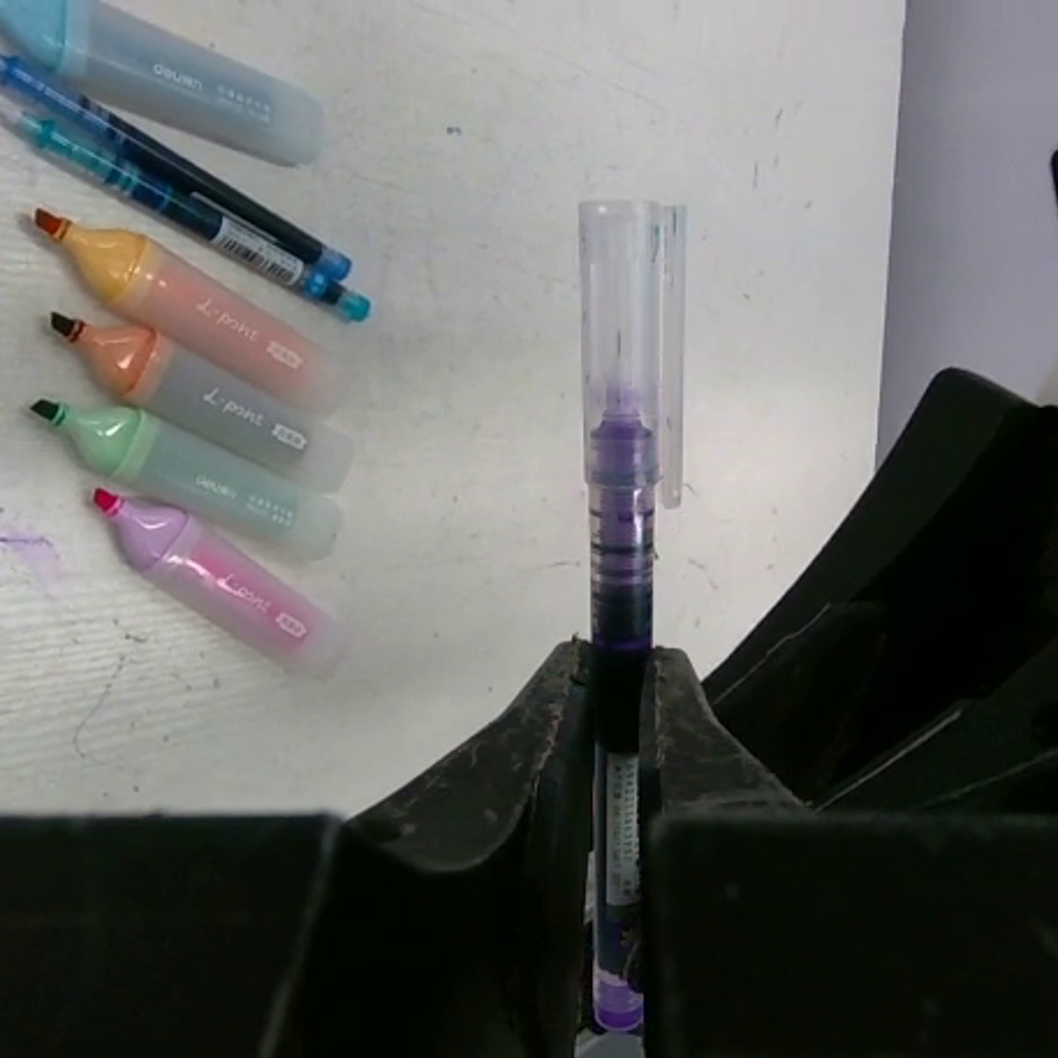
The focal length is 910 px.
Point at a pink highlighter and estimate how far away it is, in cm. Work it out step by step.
Position in the image: (172, 549)
Endpoints: (194, 609), (237, 548)
Apparent size = sqrt((237 - 194)**2 + (609 - 548)**2) = 75 px
Physical size ~ 2.4 cm
Distance = focal length * physical size / apparent size = 910 * 2.4 / 75 = 29.1 cm
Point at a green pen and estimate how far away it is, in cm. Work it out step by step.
Position in the image: (121, 441)
Endpoints: (34, 405), (336, 535)
Apparent size = sqrt((336 - 34)**2 + (535 - 405)**2) = 329 px
Physical size ~ 10.1 cm
Distance = focal length * physical size / apparent size = 910 * 10.1 / 329 = 27.9 cm
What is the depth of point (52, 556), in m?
0.271
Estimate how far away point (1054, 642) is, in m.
0.149
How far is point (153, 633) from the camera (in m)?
0.298
